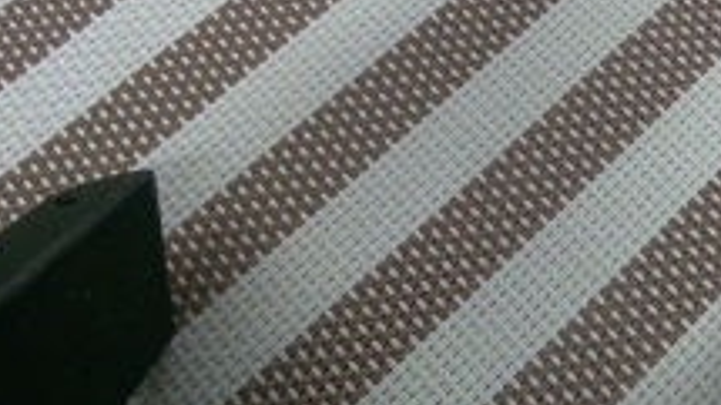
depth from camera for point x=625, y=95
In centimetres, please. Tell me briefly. 11.6 cm or so.
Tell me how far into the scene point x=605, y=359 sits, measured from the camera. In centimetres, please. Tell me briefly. Approximately 10.8 cm.
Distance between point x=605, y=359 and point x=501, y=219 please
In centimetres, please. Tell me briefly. Roughly 2.6 cm in a straight line.
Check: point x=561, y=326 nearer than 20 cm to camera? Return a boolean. True
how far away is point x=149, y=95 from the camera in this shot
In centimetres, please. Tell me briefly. About 12.7 cm from the camera.
